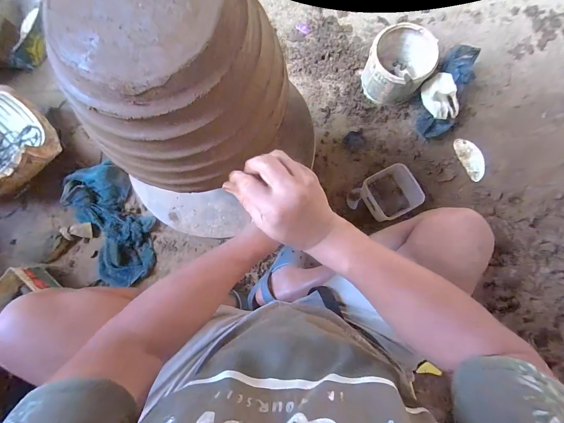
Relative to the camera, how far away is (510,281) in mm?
639

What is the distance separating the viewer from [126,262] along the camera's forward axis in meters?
0.769

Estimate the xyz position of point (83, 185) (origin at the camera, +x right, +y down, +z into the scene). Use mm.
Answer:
(-573, -75, 761)

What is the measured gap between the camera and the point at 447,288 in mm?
316

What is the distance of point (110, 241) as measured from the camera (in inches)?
29.66

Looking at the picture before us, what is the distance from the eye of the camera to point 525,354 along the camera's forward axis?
269mm

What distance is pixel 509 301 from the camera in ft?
2.084

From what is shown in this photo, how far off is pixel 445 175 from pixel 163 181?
30.99 inches

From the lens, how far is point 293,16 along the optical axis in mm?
890

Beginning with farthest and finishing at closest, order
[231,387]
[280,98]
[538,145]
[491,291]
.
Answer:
[538,145] > [491,291] > [280,98] > [231,387]

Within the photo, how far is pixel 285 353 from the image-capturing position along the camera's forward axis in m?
0.324

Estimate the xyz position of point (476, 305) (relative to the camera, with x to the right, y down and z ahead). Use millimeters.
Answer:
(227, 110, 308)

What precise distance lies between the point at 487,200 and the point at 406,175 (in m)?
0.237

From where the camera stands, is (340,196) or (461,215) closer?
(461,215)

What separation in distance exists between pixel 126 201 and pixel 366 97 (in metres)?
0.821

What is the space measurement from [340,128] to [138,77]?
27.09 inches

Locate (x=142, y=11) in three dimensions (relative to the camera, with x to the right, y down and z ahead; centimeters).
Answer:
(-12.8, -18.5, 24.3)

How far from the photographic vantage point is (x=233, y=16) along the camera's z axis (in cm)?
25.2

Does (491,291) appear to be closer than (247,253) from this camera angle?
No

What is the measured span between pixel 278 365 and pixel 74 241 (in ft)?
2.590

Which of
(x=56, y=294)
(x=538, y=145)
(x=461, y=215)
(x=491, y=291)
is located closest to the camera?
(x=56, y=294)

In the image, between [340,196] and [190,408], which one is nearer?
[190,408]

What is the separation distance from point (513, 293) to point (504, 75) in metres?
0.656
